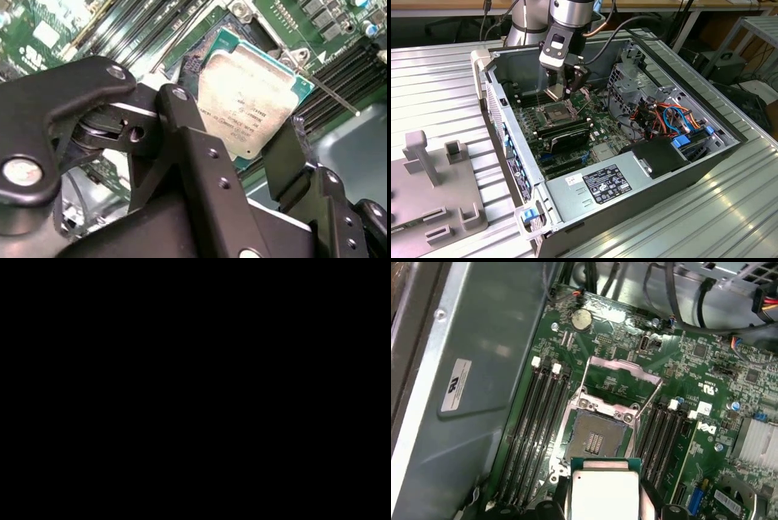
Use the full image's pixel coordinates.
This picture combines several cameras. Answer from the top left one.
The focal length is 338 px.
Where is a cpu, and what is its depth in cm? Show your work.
Pixel: (246, 103)
Edge pixels: (201, 71), (281, 125)
Apparent span = √((281 − 201)² + (125 − 71)²) = 97 px
Physical span ≈ 4.4 cm
Depth = focal length × physical span ÷ apparent span = 338 × 4.4 ÷ 97 = 15.3 cm
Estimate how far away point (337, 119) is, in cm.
25.1
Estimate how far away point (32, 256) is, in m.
0.062
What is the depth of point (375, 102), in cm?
24.3
